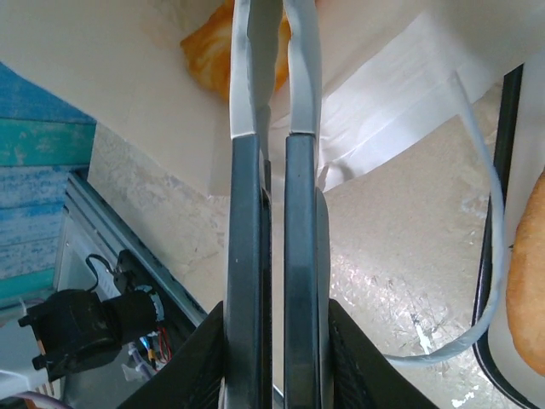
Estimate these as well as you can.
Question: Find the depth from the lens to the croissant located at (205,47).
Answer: about 8.8 in

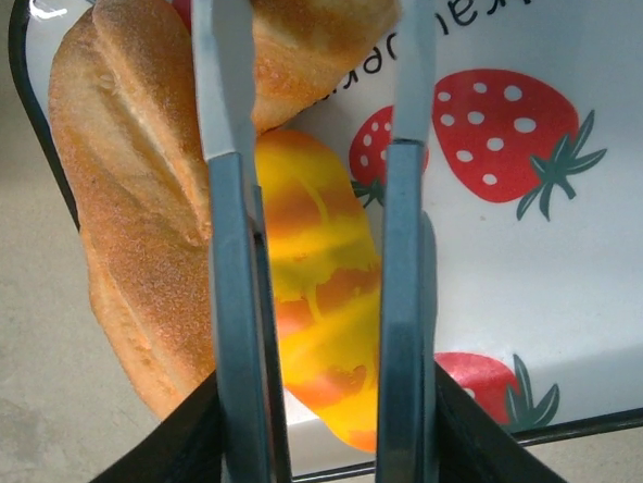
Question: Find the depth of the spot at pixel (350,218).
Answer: about 6.1 in

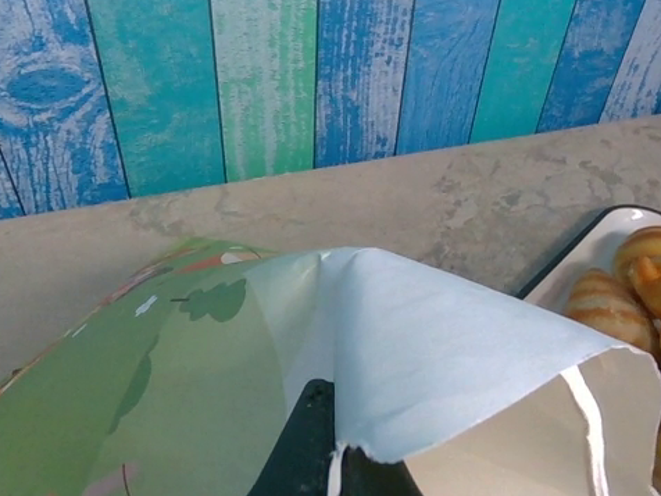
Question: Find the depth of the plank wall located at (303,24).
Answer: about 18.7 in

